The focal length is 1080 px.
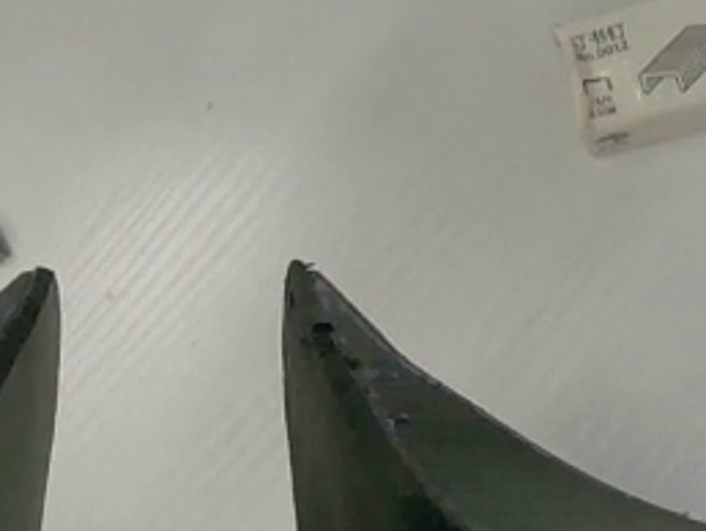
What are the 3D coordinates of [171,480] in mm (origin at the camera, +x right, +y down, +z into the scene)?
(-51, 60, 303)

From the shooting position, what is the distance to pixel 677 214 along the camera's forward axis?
27.4cm

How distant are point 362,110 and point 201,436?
101mm

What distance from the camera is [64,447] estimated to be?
0.32 metres

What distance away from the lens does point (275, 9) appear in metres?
0.32

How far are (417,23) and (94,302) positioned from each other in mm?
126

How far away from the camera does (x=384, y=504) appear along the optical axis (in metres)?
0.08

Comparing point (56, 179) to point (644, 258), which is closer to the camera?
point (644, 258)

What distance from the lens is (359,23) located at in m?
0.31

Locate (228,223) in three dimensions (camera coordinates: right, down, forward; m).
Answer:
(-0.036, -0.012, 0.309)

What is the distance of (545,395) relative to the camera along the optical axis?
27.7 centimetres

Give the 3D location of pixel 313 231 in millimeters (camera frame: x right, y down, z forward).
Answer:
(-12, -10, 302)

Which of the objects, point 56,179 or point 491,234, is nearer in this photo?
point 491,234

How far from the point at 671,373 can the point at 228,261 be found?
119 mm

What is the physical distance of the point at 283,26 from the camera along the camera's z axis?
31.4 centimetres

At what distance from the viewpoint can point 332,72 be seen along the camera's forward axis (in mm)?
307

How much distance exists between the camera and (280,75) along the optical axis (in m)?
0.31

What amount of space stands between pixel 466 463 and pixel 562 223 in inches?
7.94

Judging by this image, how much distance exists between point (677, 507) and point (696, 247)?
0.198ft

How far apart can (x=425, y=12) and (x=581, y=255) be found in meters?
0.08

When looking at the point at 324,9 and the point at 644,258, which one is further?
the point at 324,9
